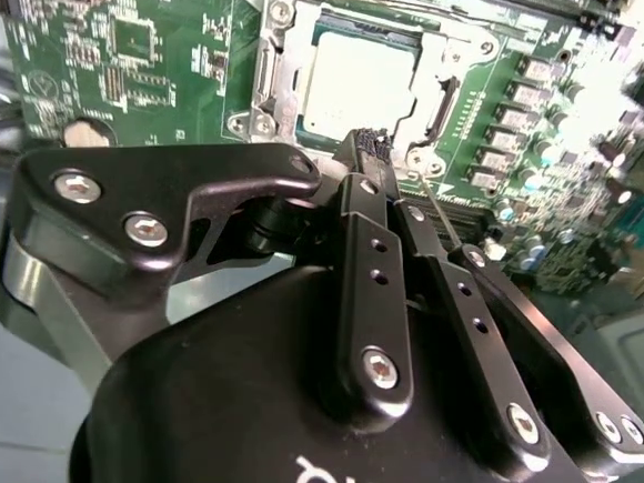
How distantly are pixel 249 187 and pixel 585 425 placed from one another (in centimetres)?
8.7

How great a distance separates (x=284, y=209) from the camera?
0.372 ft

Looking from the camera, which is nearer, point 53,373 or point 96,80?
point 53,373

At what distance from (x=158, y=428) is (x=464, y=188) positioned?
0.190 m

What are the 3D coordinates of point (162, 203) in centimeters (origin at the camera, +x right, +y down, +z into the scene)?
(-2.9, -0.7, 8.2)

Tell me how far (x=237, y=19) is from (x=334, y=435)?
0.530 feet

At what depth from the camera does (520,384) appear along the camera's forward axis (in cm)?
8.1

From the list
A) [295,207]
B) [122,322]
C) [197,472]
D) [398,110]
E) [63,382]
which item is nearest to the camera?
[197,472]

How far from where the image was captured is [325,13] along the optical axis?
0.165 m

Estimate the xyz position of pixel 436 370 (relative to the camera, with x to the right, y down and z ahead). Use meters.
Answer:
(0.022, 0.025, 0.085)

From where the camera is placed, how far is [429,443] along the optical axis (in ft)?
0.228

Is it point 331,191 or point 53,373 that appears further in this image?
point 53,373

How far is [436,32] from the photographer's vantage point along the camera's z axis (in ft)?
0.548

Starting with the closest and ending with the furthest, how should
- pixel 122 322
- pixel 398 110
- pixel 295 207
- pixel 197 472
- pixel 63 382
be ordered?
pixel 197 472 < pixel 122 322 < pixel 295 207 < pixel 63 382 < pixel 398 110

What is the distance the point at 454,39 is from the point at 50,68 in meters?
0.167

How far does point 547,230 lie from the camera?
22.9 centimetres

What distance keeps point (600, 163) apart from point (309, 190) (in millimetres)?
161

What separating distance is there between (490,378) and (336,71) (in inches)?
5.36

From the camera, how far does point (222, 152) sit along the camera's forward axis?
105 mm

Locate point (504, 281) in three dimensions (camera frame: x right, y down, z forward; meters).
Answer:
(0.052, 0.011, 0.124)

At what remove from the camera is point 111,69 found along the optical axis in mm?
185

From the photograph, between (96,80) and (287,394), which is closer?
(287,394)

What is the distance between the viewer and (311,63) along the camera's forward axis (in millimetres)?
175
